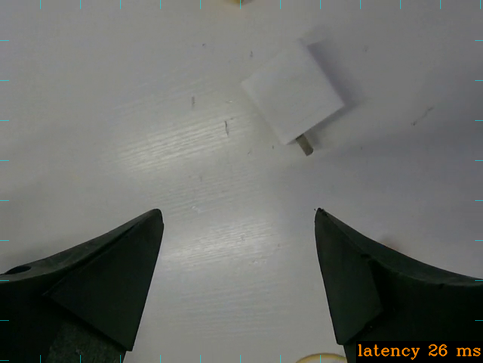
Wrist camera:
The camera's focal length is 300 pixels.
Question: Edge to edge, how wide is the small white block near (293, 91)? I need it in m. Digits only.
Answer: 0.049

